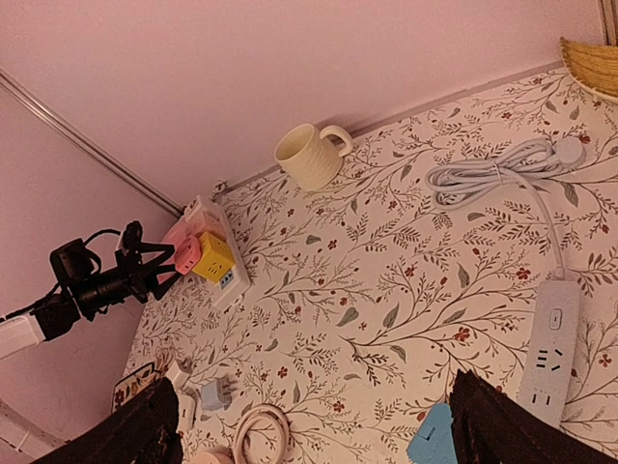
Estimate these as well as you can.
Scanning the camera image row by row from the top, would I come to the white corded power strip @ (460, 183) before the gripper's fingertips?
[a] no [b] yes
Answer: b
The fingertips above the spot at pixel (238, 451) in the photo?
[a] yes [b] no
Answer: a
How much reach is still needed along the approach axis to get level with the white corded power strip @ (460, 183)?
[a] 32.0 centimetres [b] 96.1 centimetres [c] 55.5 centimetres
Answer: a
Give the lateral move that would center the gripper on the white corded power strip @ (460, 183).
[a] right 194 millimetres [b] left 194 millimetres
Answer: a
